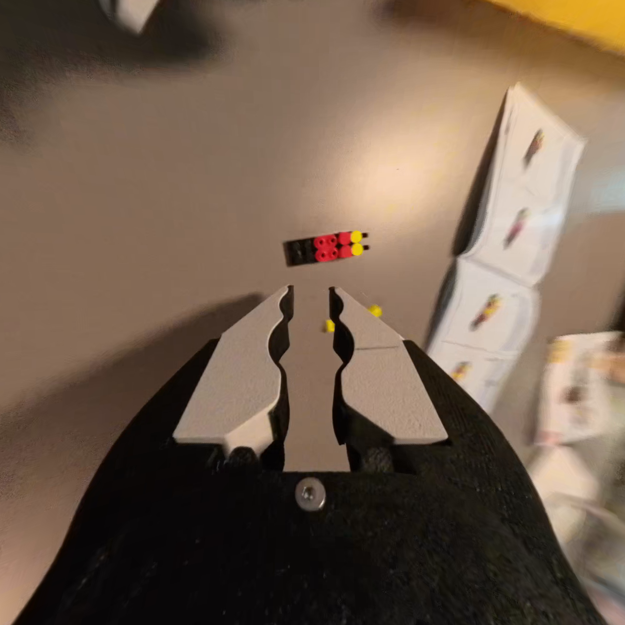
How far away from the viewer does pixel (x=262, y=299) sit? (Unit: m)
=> Estimated at 0.169 m.
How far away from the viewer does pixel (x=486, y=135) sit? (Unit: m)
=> Estimated at 0.200 m.
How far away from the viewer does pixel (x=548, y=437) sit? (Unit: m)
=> Estimated at 0.303 m.
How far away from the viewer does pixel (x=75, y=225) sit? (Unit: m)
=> Estimated at 0.129 m.
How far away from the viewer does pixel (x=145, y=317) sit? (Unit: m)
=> Estimated at 0.149 m.
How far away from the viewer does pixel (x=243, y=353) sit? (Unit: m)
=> Estimated at 0.090 m.
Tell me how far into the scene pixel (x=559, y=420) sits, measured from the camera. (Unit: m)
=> Approximately 0.306 m.
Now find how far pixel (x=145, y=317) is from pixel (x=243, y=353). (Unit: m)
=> It's about 0.093 m.
